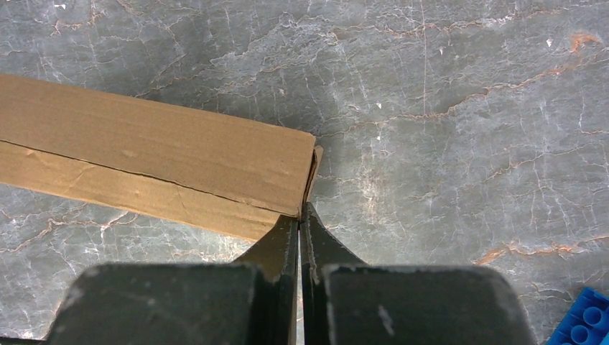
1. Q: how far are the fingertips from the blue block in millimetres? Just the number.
236
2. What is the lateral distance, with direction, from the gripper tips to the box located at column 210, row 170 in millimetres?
left 39
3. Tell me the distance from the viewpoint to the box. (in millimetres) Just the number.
134
